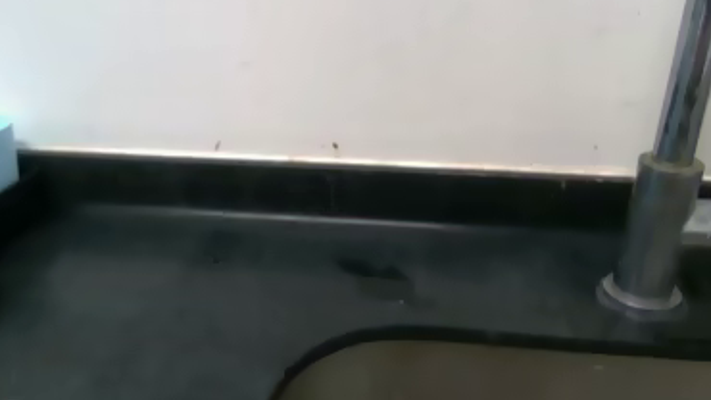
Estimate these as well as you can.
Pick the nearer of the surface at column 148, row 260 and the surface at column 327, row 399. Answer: the surface at column 327, row 399
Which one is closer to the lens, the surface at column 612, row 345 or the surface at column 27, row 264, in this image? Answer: the surface at column 612, row 345
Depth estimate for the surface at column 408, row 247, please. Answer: 49.2 centimetres
